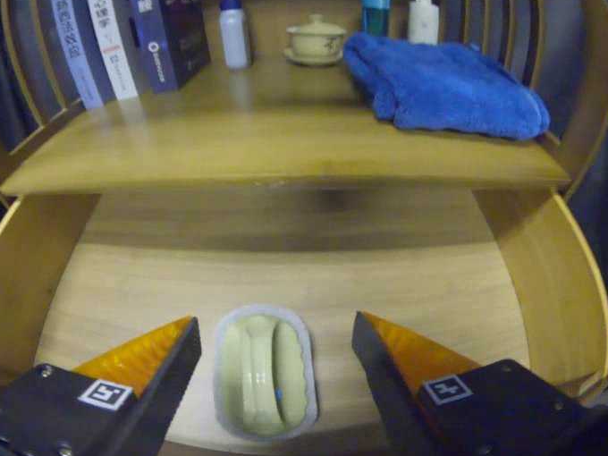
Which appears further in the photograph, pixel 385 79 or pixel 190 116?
pixel 190 116

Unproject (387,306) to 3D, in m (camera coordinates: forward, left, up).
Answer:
(0.259, -0.079, -0.084)

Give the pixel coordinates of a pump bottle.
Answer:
[422, 9]

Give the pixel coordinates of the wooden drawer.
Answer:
(12,299)

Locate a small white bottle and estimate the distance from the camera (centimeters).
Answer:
[234,31], 27.8 centimeters

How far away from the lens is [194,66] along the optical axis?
0.321m

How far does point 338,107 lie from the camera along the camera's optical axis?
25.4 cm

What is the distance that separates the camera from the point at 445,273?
11.08 inches

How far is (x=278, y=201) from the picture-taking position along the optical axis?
34.3 cm

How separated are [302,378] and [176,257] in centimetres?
18.9

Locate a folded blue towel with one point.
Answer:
[446,89]

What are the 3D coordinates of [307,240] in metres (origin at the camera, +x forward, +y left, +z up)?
(0.309, -0.003, -0.015)

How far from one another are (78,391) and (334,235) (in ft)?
0.925

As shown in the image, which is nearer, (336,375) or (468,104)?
(468,104)

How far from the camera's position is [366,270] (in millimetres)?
284

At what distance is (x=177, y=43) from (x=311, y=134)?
0.230m

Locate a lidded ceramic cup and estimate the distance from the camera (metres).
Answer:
[315, 40], 0.295 metres

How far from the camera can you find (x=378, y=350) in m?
0.113

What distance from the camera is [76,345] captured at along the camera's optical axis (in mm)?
202

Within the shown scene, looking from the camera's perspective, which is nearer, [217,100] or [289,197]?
[217,100]

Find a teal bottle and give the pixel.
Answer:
(375, 12)

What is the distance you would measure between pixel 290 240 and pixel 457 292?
0.188 metres

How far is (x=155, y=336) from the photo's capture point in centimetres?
11.3
